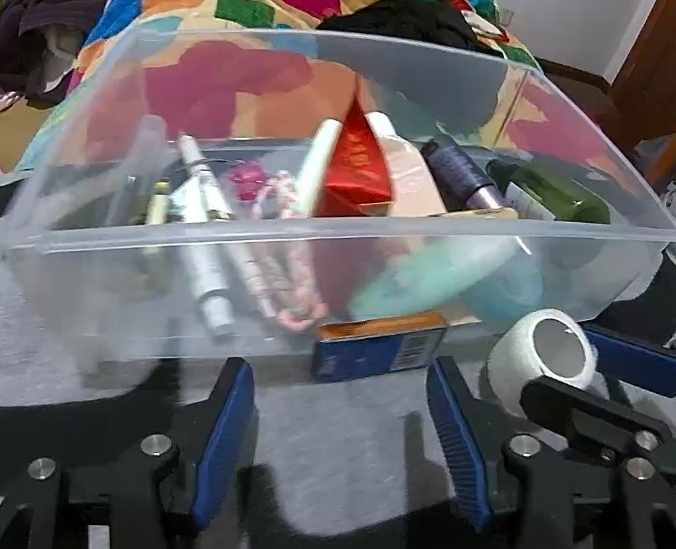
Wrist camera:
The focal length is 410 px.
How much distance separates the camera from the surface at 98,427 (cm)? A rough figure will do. 12 centimetres
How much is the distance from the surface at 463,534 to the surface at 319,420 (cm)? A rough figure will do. 7 centimetres
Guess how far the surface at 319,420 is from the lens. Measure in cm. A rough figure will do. 14 centimetres
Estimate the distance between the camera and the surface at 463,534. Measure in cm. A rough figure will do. 12 centimetres
